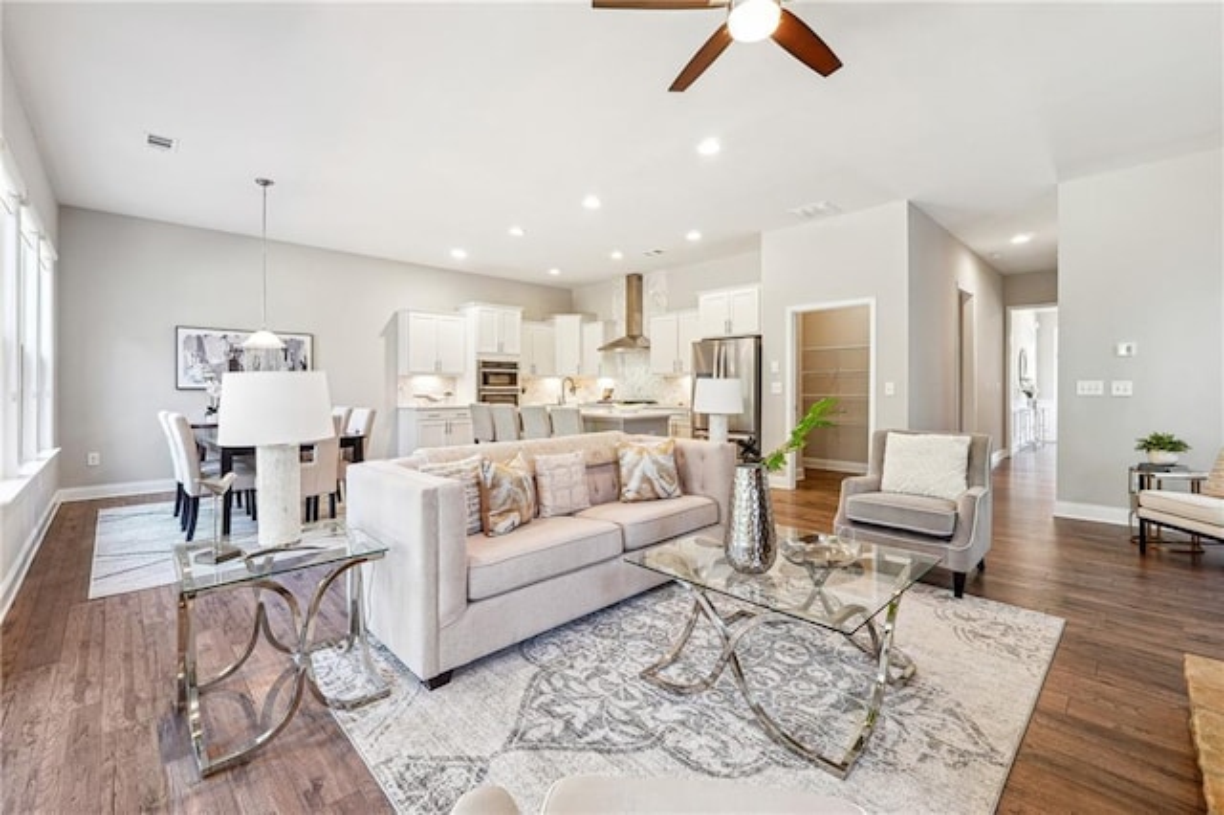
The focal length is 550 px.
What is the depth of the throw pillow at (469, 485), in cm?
266.8
